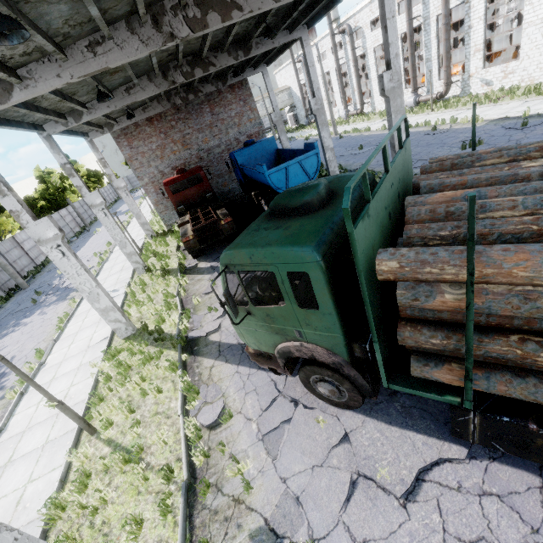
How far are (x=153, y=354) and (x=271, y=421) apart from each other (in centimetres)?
487

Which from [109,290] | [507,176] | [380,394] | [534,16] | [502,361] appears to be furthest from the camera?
[534,16]

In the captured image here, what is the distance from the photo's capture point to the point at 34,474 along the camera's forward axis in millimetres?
6570

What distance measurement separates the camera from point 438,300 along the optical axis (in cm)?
257

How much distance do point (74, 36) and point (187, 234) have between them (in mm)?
8323

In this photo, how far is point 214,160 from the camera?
21.6 meters

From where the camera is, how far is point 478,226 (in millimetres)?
2568

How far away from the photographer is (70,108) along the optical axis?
11.7 m

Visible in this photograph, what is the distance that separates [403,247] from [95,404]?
901 cm

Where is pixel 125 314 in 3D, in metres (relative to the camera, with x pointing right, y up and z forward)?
(-6.11, -1.80, 11.40)

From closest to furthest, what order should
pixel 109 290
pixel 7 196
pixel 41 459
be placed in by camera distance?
pixel 41 459 → pixel 7 196 → pixel 109 290

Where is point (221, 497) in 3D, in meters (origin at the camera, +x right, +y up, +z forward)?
(-0.89, -3.97, 4.76)

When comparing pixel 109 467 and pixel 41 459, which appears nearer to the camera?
pixel 109 467

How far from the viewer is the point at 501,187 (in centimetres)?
293

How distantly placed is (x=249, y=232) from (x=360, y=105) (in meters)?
41.3

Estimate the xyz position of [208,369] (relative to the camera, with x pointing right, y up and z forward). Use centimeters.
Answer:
(-174, -270, 747)

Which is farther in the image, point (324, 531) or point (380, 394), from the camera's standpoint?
point (380, 394)

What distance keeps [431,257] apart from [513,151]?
252cm

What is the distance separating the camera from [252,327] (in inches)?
194

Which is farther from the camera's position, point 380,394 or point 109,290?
point 109,290

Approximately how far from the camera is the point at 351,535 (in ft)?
12.5

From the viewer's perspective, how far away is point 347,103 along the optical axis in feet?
136

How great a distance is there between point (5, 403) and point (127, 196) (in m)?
14.7
